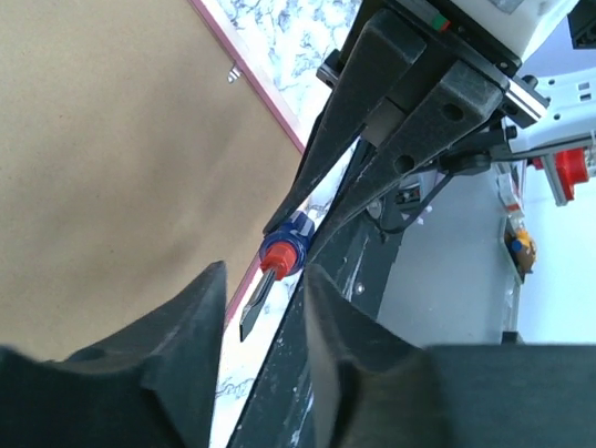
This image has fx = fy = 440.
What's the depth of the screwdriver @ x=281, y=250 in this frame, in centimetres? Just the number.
18
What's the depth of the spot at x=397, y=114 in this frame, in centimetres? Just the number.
18
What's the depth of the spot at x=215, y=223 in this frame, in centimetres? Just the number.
31
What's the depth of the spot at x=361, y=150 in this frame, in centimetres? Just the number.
50
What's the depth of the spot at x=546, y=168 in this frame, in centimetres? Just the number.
135
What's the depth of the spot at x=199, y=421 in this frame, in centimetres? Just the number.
9
